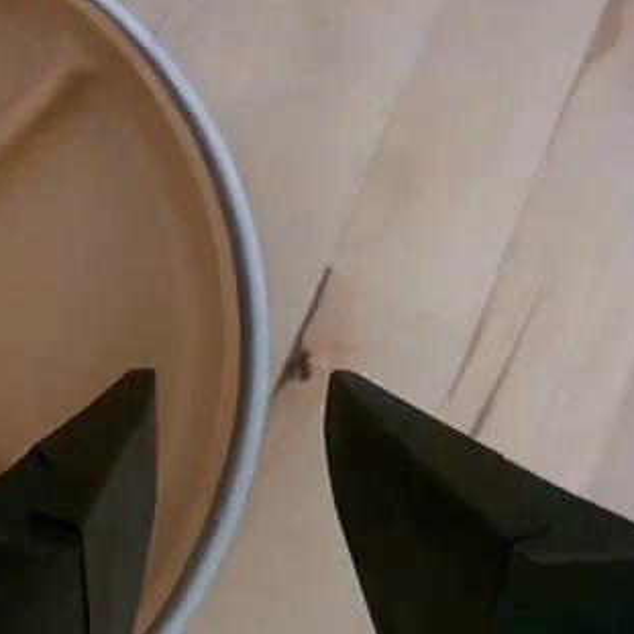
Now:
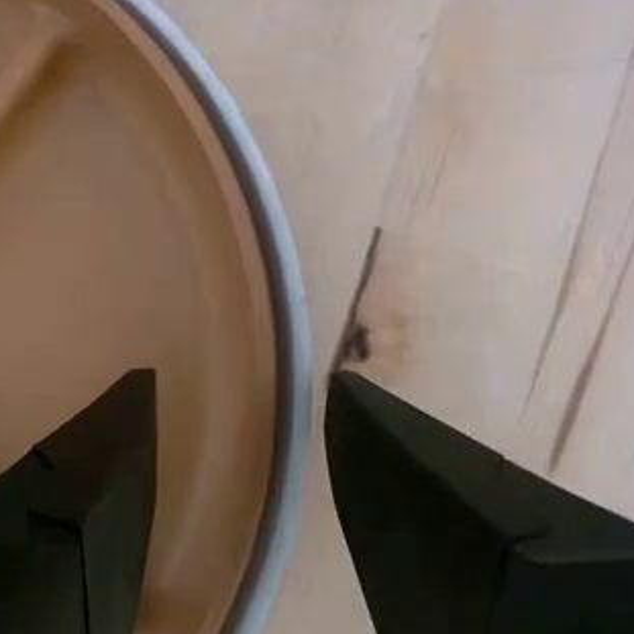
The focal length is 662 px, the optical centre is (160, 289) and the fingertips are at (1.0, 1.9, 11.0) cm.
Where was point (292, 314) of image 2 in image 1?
[256, 334]
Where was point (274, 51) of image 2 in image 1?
[258, 103]
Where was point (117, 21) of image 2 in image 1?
[130, 59]
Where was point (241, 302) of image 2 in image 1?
[215, 321]
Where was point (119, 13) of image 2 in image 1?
[132, 52]
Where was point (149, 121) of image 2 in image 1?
[149, 152]
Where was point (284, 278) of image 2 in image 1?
[252, 302]
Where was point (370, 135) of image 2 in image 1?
[331, 187]
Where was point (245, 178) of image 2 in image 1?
[229, 212]
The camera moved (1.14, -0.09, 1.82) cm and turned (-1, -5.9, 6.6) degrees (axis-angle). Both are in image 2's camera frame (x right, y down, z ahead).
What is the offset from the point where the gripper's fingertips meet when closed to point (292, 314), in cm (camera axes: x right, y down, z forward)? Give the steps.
In image 1: (256, 334)
Lens distortion: small
Corrected for the turn = (256, 334) rotated by (1, 5.9, -6.6) degrees = (331, 308)
Parallax in x = 331 - 292 = 39 px
Pixels from centre = 331 - 160 = 171 px
Depth = (focal length * move right - pixels from centre * move ahead) / parallax = (662 * 1.14 - 171 * 1.82) / 39 = (754.68 - 311.22) / 39 = 443.46 / 39 = 11.4 cm
Right of the camera = (x - centre x) * depth / focal length = (292 - 160) * 11.4 / 662 = 2.3 cm
Down from the camera = (y - centre y) * depth / focal length = (314 - 289) * 11.4 / 662 = 0.4 cm
Offset = (right, down, depth) - fingertips = (2.3, 0.4, 11.4) - (1.0, 1.9, 11.0) = (1.3, -1.5, 0.4) cm
Would the fingertips close on that exact spot? maybe
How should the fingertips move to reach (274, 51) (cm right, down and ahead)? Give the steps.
In image 1: (258, 103)
Lens distortion: small
Corrected for the turn = (258, 103) rotated by (1, 5.9, -6.6) degrees = (306, 72)
Parallax in x = 306 - 274 = 32 px
Pixels from centre = 306 - 160 = 146 px
Depth = (focal length * move right - pixels from centre * move ahead) / parallax = (662 * 1.14 - 146 * 1.82) / 32 = (754.68 - 265.72) / 32 = 488.96 / 32 = 15.3 cm
Right of the camera = (x - centre x) * depth / focal length = (274 - 160) * 15.3 / 662 = 2.6 cm
Down from the camera = (y - centre y) * depth / focal length = (51 - 289) * 15.3 / 662 = -5.5 cm
Offset = (right, down, depth) - fingertips = (2.6, -5.5, 15.3) - (1.0, 1.9, 11.0) = (1.6, -7.4, 4.3) cm
Would the fingertips close on that exact spot? no
